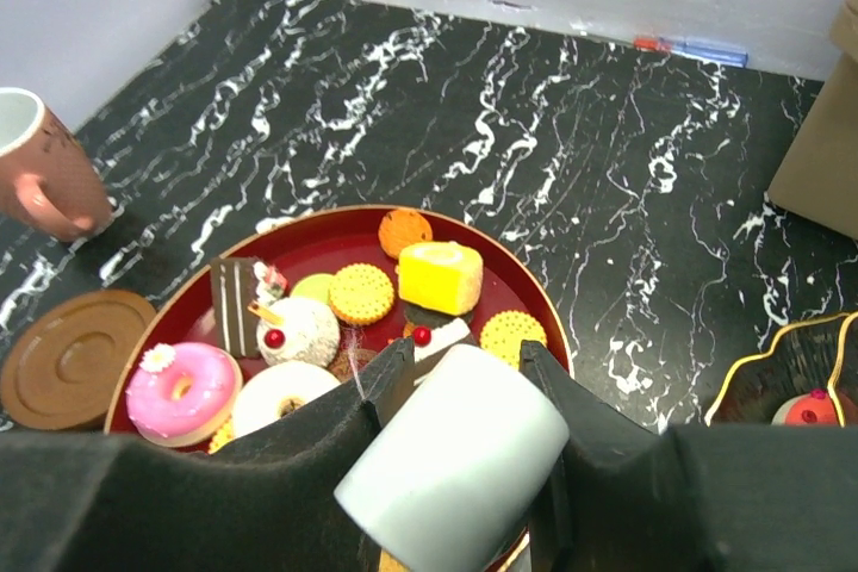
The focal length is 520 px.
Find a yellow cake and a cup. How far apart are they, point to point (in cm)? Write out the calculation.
Yellow cake: at (440, 265), depth ≈ 35.0 cm
Cup: at (43, 184), depth ≈ 37.4 cm
Offset in the image plane ≈ 29.9 cm
Depth offset = 37.4 − 35.0 = 2.4 cm
Distance = √(offset in the image plane² + depth offset²) = √(29.9² + 2.4²) = 30.0 cm
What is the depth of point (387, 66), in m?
0.55
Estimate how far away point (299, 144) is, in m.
0.49
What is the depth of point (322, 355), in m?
0.35
